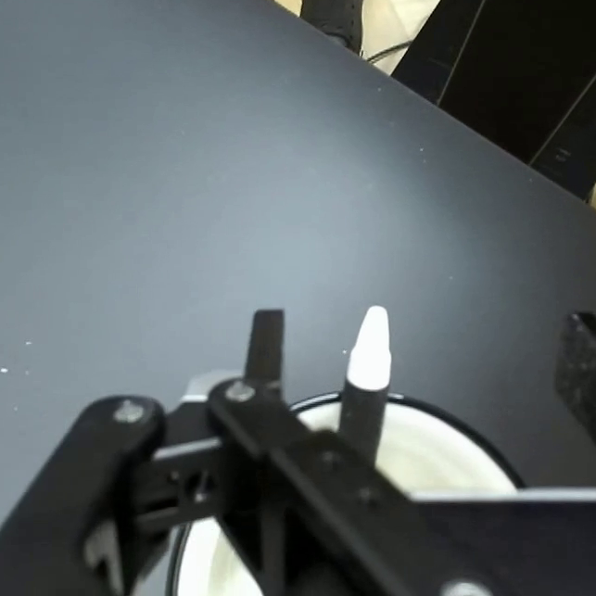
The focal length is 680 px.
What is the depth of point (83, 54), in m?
0.319
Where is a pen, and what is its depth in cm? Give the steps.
Location: (368, 383)
Edge pixels: (345, 379), (388, 386)
Apparent span = sqrt((388 - 345)^2 + (386 - 379)^2) = 44 px
Real span ≈ 1.1 cm
Distance from the camera = focal length * real span / apparent span = 680 * 1.1 / 44 = 17.0 cm
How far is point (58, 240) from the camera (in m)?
0.282
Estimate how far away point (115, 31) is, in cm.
32.5
